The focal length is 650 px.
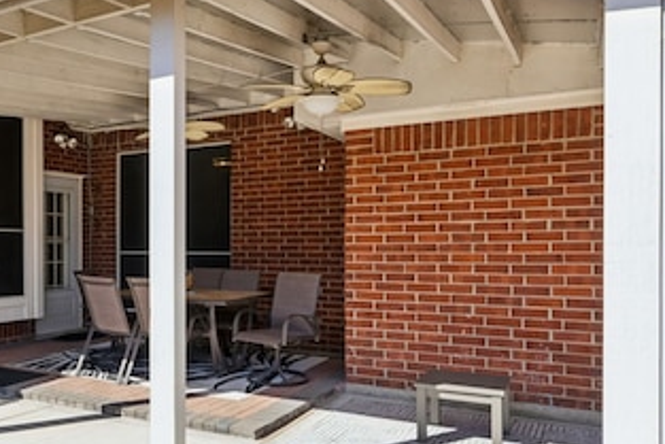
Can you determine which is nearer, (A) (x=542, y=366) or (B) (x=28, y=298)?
(A) (x=542, y=366)

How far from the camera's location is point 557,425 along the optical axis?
17.3ft

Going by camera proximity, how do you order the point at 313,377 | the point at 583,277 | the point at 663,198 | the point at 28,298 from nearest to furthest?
the point at 663,198, the point at 583,277, the point at 313,377, the point at 28,298

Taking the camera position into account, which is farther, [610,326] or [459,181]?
[459,181]

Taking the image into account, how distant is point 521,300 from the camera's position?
5551mm

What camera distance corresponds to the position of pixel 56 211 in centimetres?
871

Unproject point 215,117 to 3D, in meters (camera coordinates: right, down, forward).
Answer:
(-1.47, -1.29, 8.00)

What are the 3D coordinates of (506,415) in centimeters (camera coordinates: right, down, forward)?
(118, 136, 480)

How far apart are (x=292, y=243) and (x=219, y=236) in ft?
3.39

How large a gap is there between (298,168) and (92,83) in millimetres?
2593

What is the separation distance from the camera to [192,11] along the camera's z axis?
4098 mm

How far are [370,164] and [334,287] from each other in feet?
6.18

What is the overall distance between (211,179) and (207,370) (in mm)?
2613

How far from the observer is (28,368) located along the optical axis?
6.29m

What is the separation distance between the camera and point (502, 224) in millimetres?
5604

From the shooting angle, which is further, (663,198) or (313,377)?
(313,377)

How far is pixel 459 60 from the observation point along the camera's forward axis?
543cm

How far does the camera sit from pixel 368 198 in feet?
19.8

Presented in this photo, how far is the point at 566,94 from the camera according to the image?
533cm

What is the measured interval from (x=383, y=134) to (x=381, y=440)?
8.76ft

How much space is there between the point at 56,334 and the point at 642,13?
7.90 metres

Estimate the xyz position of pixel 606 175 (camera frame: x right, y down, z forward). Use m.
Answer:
(0.97, -0.16, 2.60)

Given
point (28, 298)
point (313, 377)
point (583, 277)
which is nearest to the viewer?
point (583, 277)
